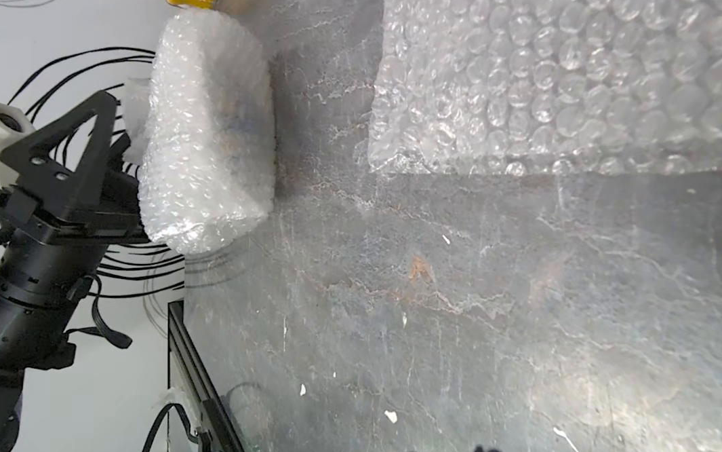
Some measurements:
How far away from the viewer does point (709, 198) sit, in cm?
10.7 cm

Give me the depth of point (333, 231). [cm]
29.8 cm

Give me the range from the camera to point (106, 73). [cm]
63.2 cm

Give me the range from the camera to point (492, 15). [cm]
17.0 cm

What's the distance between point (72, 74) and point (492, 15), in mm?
597 mm

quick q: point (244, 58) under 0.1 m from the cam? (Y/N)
N

